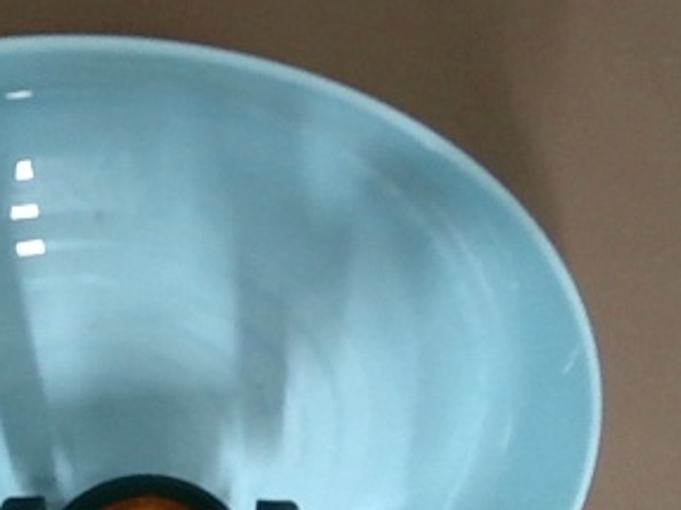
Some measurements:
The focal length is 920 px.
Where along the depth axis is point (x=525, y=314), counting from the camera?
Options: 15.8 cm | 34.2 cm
15.8 cm
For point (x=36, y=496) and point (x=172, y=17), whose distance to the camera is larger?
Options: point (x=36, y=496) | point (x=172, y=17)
point (x=36, y=496)
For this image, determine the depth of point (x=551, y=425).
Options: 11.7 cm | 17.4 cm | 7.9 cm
17.4 cm
